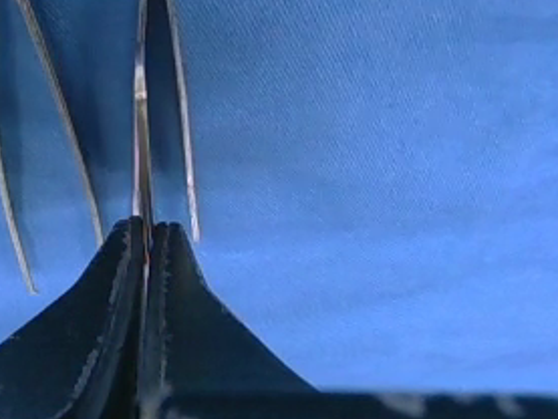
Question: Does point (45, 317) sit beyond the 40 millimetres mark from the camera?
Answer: Yes

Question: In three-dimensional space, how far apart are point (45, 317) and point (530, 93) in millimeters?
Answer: 107 millimetres

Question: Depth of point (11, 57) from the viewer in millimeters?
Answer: 122 millimetres

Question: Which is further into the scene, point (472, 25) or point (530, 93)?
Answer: Point (530, 93)

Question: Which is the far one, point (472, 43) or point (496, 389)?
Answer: Point (496, 389)

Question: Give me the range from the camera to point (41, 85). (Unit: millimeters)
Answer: 129 millimetres

